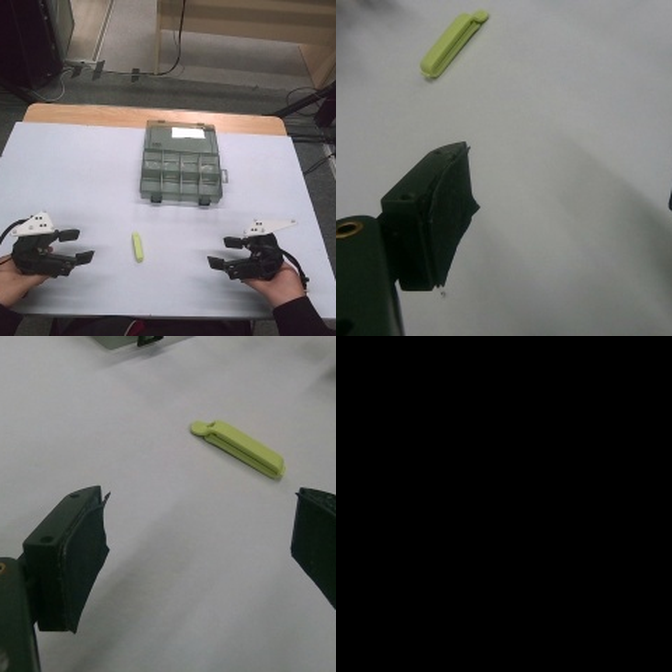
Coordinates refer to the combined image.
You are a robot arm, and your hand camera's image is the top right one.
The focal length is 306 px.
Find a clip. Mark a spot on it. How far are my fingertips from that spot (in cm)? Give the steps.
Where the fingertips would meet: at (573, 185), depth ≈ 11.2 cm
Clip: at (451, 42), depth ≈ 21.4 cm
Forward = object depth − fingertip depth = 21.4 − 11.2 = 10.2 cm
Right of the fingertips ≈ -7.8 cm
Down from the fingertips ≈ -9.5 cm
Distance = √(forward² + right² + down²) = √(10.2² + (-7.8)² + (-9.5)²) = 16.0 cm
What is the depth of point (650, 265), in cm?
12.1
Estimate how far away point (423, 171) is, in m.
0.08
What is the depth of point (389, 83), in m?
0.23
